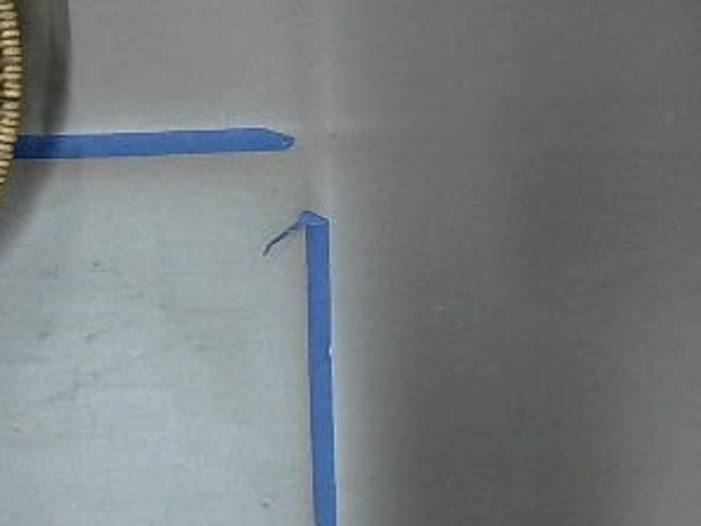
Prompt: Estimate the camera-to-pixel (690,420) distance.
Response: ~18.6 in

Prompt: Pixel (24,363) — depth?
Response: ~18.7 in

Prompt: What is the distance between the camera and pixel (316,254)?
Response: ~18.4 in

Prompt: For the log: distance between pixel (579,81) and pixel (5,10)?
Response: ~8.9 in

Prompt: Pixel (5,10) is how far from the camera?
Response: ~16.6 in

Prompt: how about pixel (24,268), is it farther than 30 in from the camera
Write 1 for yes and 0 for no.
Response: 0

